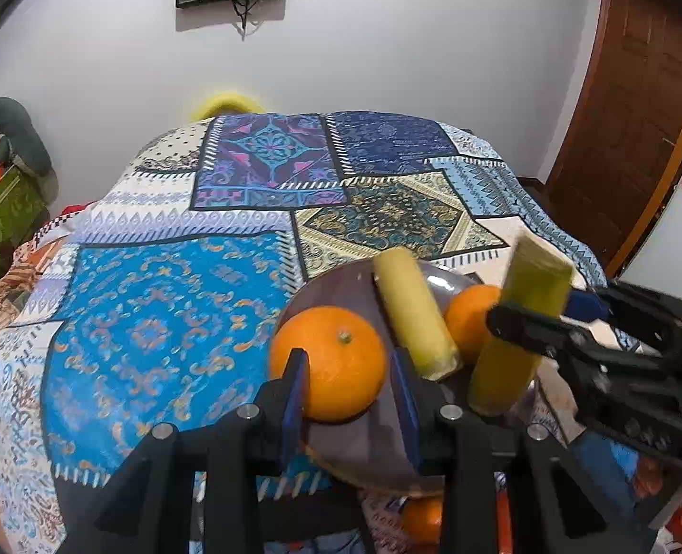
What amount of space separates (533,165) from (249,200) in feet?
7.07

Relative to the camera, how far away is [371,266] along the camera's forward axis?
246mm

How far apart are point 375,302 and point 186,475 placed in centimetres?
19.0

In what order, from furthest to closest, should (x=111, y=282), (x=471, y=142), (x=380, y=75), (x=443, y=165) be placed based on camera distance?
(x=380, y=75), (x=471, y=142), (x=443, y=165), (x=111, y=282)

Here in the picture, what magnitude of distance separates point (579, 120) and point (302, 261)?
2.15m

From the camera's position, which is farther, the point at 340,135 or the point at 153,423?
the point at 340,135

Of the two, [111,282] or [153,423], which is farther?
[111,282]

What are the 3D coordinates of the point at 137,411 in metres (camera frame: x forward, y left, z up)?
(0.150, 0.141, -0.091)

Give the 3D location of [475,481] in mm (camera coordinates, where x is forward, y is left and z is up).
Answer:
(48, -30, -45)

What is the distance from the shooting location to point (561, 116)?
4.497 feet

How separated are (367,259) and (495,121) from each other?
1659mm

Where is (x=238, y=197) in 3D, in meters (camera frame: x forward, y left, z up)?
(0.337, 0.127, 0.098)

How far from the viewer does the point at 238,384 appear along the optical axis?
0.568 ft

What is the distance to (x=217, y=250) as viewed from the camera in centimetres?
28.0

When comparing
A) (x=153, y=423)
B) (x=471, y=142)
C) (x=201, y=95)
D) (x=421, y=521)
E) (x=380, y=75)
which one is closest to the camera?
(x=421, y=521)

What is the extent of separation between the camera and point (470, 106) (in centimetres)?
125.2

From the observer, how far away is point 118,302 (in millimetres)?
199

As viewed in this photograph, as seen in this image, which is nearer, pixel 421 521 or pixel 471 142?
pixel 421 521

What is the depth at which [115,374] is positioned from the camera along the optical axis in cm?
15.8

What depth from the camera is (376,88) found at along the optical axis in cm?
108.8

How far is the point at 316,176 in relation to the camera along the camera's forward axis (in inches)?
15.58

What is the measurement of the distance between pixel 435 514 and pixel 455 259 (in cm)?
24.0
